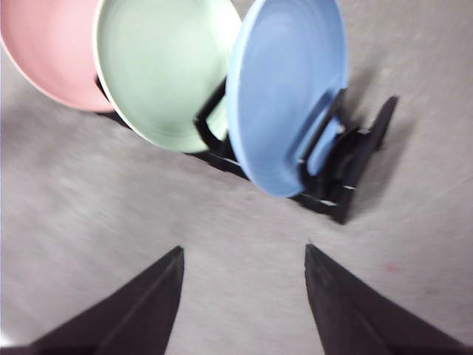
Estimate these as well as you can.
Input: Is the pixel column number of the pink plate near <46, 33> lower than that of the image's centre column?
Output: Yes.
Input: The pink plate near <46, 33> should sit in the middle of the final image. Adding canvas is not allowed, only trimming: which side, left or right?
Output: Right.
